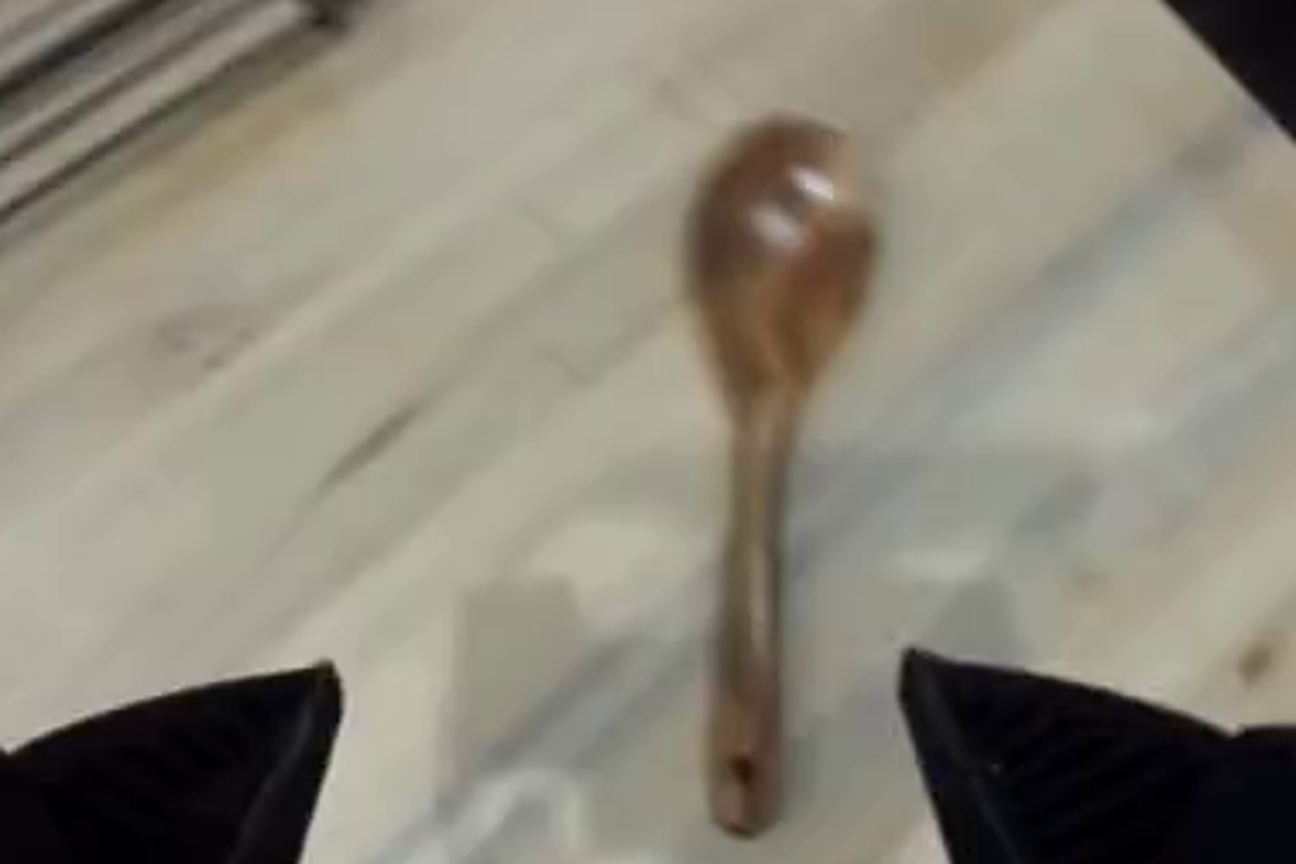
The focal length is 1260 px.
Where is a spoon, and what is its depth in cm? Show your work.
Location: (780, 248)
Opposite edges: (781, 118), (781, 793)
Span in pixels = 793 − 118 = 675 px
True span ≈ 23.7 cm
Depth = focal length × true span ÷ span in pixels = 1260 × 23.7 ÷ 675 = 44.2 cm
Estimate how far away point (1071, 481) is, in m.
0.457
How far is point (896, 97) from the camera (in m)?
0.475
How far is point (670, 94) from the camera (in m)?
0.473
